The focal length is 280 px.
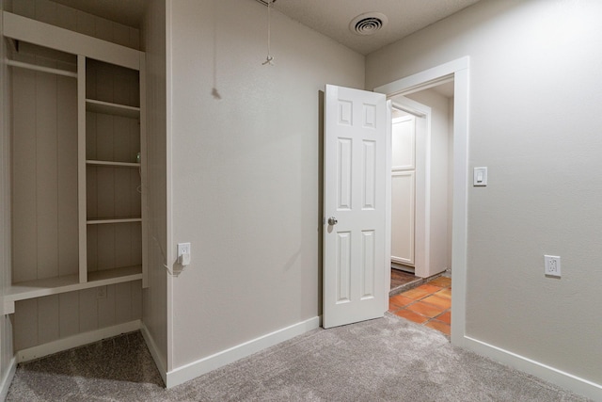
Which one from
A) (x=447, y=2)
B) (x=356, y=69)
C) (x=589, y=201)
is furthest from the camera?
(x=356, y=69)

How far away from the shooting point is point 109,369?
6.03 ft

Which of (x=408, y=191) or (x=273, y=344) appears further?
(x=408, y=191)

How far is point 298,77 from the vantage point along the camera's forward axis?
2305mm

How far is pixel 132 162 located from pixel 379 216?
2.25 m

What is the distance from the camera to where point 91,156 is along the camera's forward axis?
221cm

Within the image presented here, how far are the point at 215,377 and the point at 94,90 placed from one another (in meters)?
2.31

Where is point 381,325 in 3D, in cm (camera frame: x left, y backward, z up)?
(-72, -251, -111)

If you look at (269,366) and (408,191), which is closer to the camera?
(269,366)

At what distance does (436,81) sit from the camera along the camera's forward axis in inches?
91.4

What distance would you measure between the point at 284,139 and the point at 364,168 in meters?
0.80

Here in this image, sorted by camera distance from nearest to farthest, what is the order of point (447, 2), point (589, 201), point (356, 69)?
point (589, 201)
point (447, 2)
point (356, 69)

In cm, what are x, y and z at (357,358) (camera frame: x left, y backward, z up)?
(-41, -200, -112)

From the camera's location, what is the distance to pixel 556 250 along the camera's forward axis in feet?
5.73

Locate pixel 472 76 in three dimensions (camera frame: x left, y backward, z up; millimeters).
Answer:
(-1287, -2100, 931)

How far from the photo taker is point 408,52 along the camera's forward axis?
2.49m

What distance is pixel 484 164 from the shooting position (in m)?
2.04

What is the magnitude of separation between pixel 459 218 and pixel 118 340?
111 inches

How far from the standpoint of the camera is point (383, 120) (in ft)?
8.66

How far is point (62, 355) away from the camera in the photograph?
2.00 metres

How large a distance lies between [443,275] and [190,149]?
12.5 ft

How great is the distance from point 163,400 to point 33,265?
1359 mm
